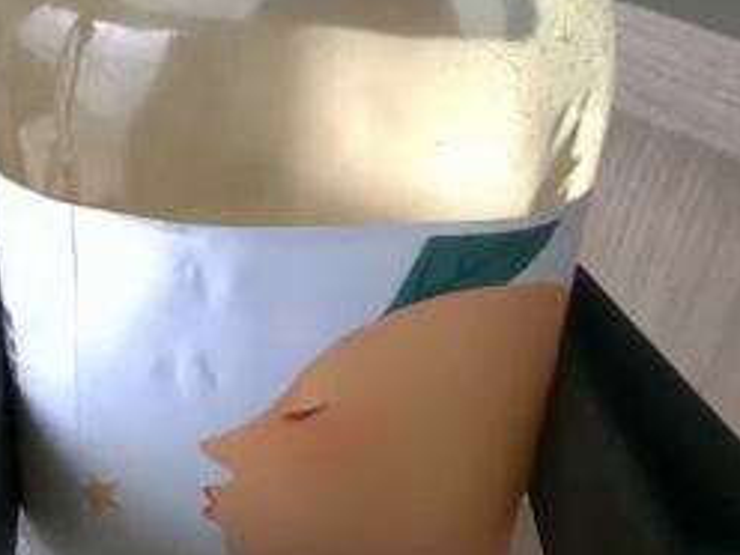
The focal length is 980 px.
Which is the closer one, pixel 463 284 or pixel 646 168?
pixel 463 284

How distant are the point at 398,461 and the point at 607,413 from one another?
0.065 ft

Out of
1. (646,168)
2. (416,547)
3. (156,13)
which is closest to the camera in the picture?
(156,13)

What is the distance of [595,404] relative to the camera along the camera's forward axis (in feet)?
0.319

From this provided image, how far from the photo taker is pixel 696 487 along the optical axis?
0.293 feet

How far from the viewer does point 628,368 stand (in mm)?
101

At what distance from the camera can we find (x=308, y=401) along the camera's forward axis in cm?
8.8

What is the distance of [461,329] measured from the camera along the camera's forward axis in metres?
0.090

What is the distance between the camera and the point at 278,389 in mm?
86

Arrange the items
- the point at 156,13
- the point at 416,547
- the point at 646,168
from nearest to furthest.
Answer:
the point at 156,13
the point at 416,547
the point at 646,168

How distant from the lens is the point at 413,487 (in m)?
0.095

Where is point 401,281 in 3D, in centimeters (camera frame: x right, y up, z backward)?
(0.2, 0.0, -8.5)

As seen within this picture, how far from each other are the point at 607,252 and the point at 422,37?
411 mm

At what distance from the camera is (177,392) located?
8.6cm

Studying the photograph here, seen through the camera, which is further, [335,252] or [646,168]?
[646,168]

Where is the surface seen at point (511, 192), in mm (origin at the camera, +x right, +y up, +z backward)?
(12, 7, -88)

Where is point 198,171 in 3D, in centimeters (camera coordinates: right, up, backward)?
(-1.4, 0.9, -8.0)

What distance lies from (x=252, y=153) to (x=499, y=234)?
0.076 ft

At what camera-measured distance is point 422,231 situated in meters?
0.085

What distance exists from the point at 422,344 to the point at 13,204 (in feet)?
0.129

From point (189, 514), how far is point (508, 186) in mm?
42

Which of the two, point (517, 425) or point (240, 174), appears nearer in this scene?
point (240, 174)

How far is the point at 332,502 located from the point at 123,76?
44 millimetres
